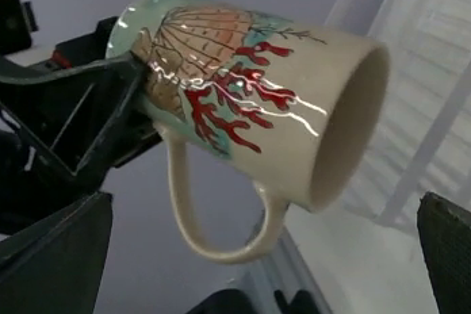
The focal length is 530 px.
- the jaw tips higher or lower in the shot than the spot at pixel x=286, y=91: lower
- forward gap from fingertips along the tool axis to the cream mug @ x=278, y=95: 0.085 metres
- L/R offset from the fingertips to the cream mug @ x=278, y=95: 0.006 metres to the right
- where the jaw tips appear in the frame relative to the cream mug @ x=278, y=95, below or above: below
